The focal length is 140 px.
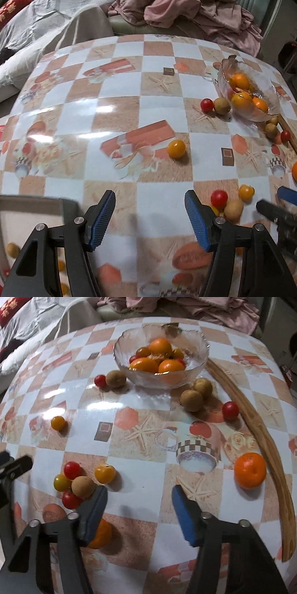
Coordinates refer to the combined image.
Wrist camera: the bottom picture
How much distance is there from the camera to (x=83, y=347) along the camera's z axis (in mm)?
244

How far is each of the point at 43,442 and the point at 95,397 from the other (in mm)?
109

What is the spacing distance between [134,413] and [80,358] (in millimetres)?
199

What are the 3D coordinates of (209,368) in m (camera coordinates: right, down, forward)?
(0.094, -0.117, 0.176)

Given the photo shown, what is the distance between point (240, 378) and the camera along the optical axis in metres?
0.17

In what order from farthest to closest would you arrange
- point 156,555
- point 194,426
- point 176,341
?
point 176,341
point 194,426
point 156,555

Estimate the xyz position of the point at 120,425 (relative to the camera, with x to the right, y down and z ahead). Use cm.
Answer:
(-3.4, -2.5, 16.8)

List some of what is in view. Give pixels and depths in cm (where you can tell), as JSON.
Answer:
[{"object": "glass bowl", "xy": [199, 363]}, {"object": "orange", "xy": [102, 534], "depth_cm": 10.8}, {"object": "long wooden stick", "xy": [264, 443]}]

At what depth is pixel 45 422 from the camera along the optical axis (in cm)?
18.6

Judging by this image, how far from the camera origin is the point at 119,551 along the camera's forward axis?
0.12 m

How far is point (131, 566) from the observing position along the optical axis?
0.375 ft

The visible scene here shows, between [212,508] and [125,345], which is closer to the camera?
[212,508]

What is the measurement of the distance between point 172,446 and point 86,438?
106 millimetres

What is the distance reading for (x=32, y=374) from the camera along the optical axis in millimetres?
251

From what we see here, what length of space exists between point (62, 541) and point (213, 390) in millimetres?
221

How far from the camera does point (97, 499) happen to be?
0.09 m

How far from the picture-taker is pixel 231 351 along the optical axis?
19.6 cm

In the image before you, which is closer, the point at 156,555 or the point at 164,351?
the point at 156,555
